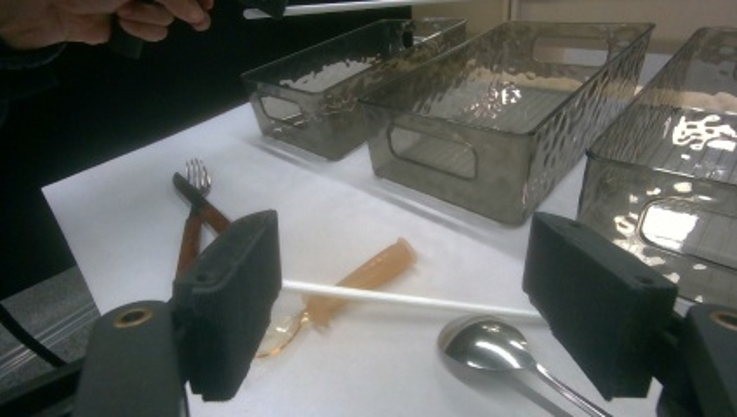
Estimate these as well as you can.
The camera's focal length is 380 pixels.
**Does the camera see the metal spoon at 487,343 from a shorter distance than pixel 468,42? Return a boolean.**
True

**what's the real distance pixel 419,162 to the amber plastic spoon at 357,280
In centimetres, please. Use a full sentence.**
The straight-line distance between pixel 419,162 and the amber plastic spoon at 357,280 is 12.0 cm.

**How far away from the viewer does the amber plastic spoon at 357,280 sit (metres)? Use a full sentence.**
The estimated depth of the amber plastic spoon at 357,280 from the camera is 0.246 m.

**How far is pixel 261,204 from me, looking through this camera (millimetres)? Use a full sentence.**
Pixel 261,204 lies at roughly 358 mm from the camera.

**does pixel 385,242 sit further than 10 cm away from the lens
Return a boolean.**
True

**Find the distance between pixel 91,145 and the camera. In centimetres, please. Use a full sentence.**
The distance between the lens and pixel 91,145 is 112.1 cm.

